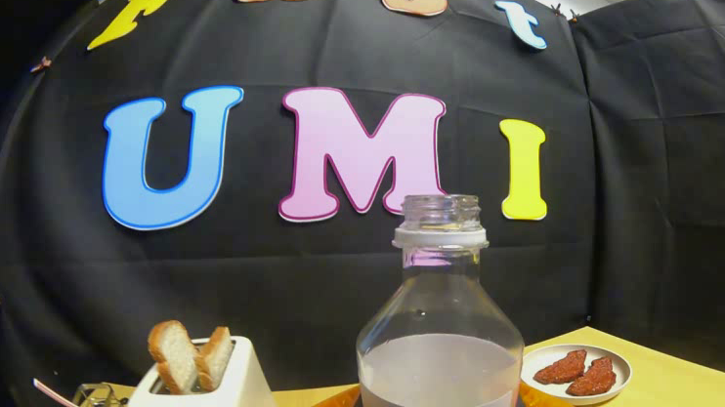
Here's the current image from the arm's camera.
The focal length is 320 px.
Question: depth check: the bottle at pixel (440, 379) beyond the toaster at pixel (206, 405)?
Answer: no

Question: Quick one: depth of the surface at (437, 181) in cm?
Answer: 66.4cm

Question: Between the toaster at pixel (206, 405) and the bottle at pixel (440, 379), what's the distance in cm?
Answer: 21.9cm

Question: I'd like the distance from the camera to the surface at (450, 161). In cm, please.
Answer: 68.1cm

